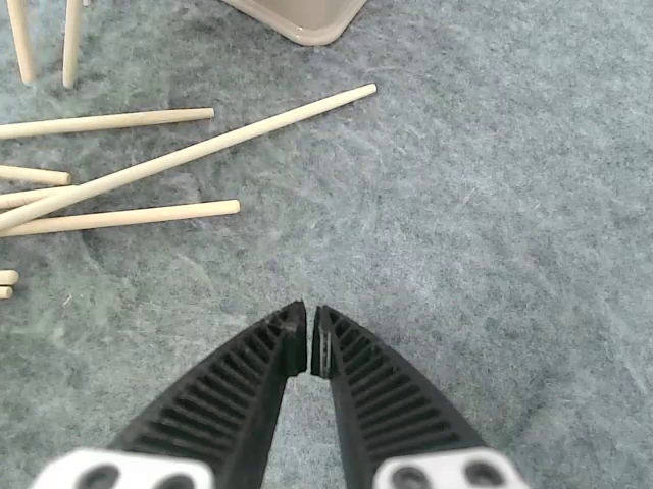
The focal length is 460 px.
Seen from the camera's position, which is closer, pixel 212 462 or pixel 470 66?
pixel 212 462

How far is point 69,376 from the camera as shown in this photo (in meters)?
0.17

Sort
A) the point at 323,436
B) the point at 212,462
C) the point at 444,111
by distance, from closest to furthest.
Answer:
the point at 212,462, the point at 323,436, the point at 444,111

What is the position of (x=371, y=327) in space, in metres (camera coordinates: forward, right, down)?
(0.186, 0.020, 0.035)

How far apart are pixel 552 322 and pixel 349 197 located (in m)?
0.10

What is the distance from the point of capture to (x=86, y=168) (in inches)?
7.71

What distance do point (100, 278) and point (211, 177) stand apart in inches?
2.36

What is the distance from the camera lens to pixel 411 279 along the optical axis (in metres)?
0.19

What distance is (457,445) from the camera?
3.19 inches

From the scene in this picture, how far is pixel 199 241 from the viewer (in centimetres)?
19.0

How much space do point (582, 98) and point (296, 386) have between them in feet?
0.63

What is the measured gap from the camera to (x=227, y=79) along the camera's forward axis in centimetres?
21.5

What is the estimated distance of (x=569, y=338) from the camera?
0.19 metres

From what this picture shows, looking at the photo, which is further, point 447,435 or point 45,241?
point 45,241

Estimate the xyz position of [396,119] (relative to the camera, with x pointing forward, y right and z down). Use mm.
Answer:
(216, 35, -57)

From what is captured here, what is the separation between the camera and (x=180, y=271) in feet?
0.61

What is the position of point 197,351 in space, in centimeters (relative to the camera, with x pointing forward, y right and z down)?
(17.7, -4.7, 4.2)

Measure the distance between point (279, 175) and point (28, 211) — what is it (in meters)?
0.10

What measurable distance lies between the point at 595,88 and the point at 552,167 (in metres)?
0.05

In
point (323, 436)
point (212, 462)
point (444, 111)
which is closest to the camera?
point (212, 462)

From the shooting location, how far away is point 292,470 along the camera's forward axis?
168 mm

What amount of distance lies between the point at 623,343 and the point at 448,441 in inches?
5.95
